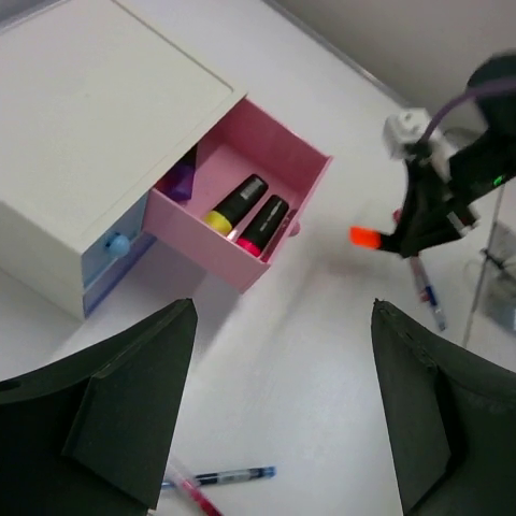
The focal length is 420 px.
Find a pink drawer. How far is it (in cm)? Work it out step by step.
Pixel: (247, 144)
Endpoints: (190, 257), (282, 125)
Size in pixels = sqrt((282 - 190)^2 + (257 - 125)^2) = 161 px
Physical size: about 16.2 cm
Depth = focal length * physical size / size in pixels = 420 * 16.2 / 161 = 42.3 cm
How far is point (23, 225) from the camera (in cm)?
29.3
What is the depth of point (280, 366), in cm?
47.9
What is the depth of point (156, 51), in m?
0.389
